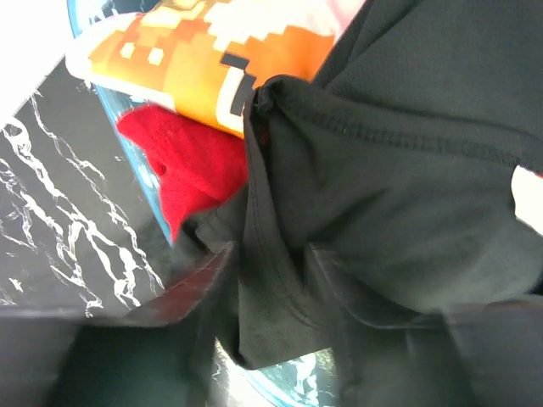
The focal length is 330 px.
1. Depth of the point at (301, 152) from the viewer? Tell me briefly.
That's 14.8 centimetres.
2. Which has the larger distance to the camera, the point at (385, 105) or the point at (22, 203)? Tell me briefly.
The point at (22, 203).
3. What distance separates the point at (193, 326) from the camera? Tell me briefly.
7.0 centimetres from the camera.
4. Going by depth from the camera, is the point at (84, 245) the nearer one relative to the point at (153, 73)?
nope
